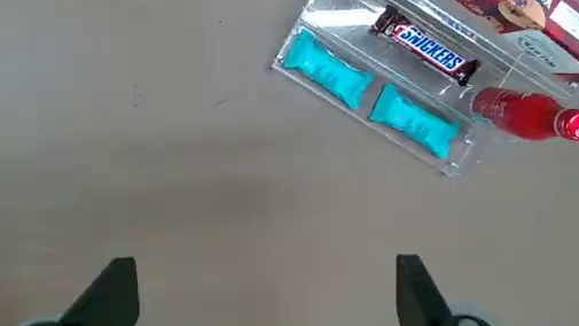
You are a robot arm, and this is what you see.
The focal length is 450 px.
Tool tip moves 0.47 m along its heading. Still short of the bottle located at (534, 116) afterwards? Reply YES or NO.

NO

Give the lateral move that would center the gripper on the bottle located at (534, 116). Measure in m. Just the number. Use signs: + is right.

+0.248

